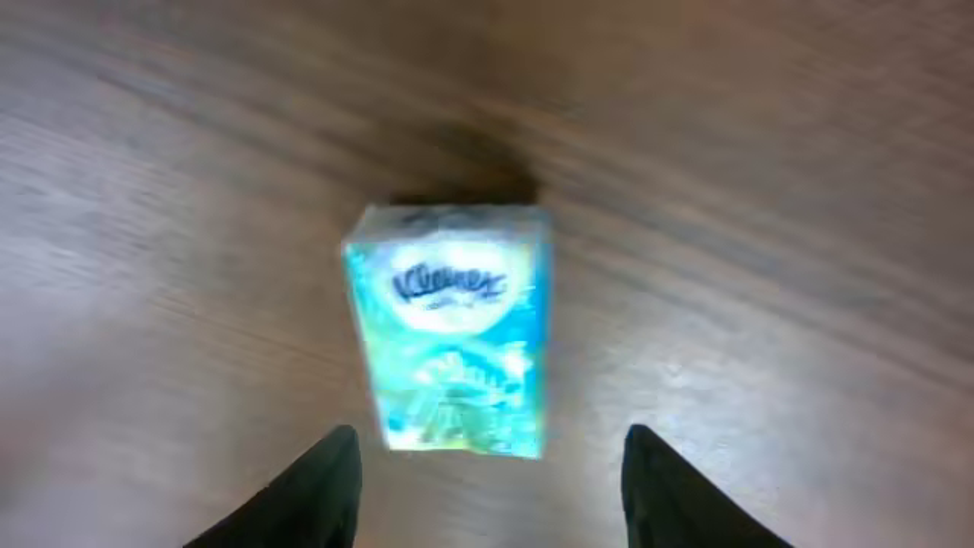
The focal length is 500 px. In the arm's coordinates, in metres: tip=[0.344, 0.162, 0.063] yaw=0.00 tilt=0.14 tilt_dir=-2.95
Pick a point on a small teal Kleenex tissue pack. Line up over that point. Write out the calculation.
Small teal Kleenex tissue pack: pixel (449, 331)
Where the gripper would land: (506, 327)
Offset right in the image: about -0.015 m
Offset up in the image: about -0.002 m
Image right, in the arm's axes = (cos(yaw), sin(yaw)) = (cos(0.00), sin(0.00)) = (1.000, 0.000)
Image up, in the arm's axes = (-sin(yaw), cos(yaw)) = (0.000, 1.000)
Move = offset right * image right + offset up * image up = -0.015 * (1.000, 0.000) + (-0.002) * (0.000, 1.000) = (-0.015, -0.002) m
Goal = tip + move = (0.344, 0.162) + (-0.015, -0.002) = (0.329, 0.160) m
Distance to move = sqrt((-0.015)^2 + (-0.002)^2) = 0.015 m
Lined up before the move (within 0.02 m)? 0.015 < 0.02, so yes
